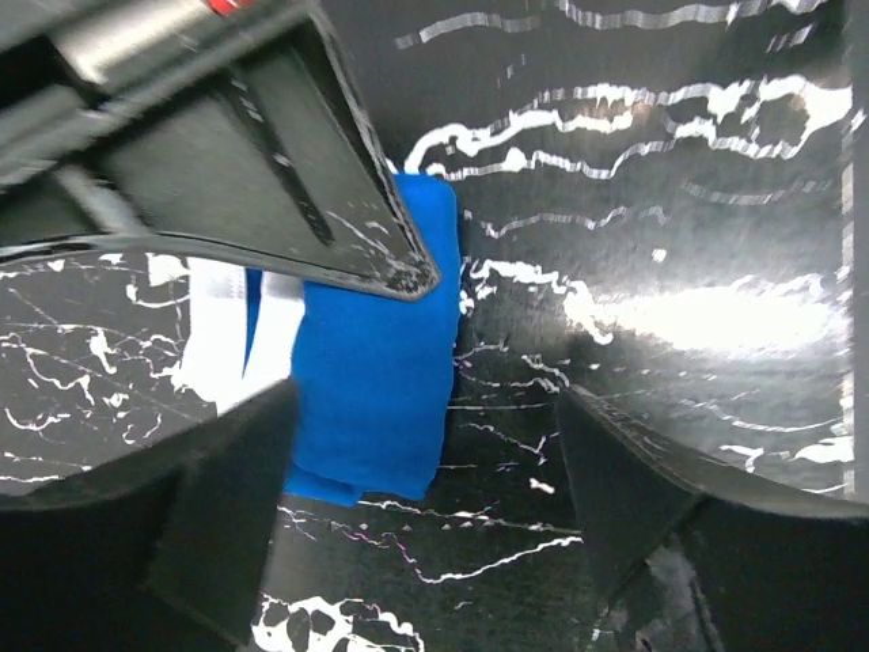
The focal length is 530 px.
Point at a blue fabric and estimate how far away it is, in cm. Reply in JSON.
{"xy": [372, 356], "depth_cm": 16.7}
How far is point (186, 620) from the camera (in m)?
0.083
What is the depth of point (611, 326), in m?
0.176
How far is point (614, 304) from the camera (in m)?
0.177
